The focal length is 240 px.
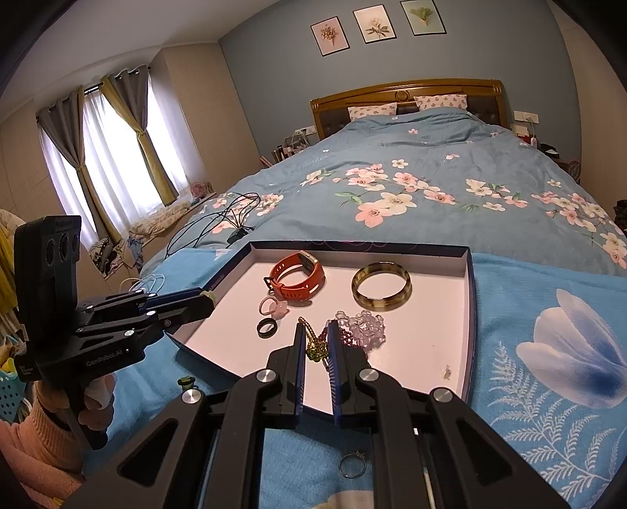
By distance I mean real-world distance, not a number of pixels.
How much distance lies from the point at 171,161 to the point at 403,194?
103.28 inches

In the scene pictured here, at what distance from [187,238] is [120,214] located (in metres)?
1.728

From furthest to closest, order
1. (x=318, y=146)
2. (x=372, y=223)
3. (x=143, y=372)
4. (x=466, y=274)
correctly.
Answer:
(x=318, y=146), (x=372, y=223), (x=143, y=372), (x=466, y=274)

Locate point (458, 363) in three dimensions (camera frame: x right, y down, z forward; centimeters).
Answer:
(11.2, 7.2, 15.4)

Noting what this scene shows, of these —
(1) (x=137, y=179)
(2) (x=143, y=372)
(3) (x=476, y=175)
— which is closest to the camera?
(2) (x=143, y=372)

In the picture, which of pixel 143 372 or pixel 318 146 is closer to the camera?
pixel 143 372

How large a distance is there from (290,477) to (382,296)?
18.5 cm

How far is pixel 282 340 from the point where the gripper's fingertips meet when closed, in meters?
0.110

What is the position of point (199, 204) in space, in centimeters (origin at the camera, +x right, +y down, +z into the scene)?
(-118.7, -68.4, 221.7)

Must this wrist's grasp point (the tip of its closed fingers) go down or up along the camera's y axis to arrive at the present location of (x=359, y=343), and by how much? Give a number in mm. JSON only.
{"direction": "down", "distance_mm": 23}

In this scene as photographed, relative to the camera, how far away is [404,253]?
0.249 meters

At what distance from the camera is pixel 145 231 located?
5.837ft

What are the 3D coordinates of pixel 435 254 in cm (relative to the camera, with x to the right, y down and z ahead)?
(12.7, -1.8, 23.1)

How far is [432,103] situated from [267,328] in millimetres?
1980

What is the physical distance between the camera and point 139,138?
170.3 centimetres

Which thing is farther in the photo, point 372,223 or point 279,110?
point 279,110

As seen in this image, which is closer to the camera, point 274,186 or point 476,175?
point 476,175

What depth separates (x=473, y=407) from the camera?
0.401ft

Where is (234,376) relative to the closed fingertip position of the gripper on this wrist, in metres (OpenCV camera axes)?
(-0.068, 0.052, 0.050)

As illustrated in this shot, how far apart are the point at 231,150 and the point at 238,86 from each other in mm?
893

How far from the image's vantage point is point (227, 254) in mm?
398

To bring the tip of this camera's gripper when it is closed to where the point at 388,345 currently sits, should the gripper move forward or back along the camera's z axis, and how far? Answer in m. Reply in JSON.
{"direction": "forward", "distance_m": 0.061}

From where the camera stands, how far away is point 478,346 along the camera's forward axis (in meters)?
0.158

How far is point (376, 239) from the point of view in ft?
1.465

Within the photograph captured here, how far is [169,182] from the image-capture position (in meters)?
2.105

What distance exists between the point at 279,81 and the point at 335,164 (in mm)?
2024

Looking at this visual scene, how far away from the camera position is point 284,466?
0.129 metres
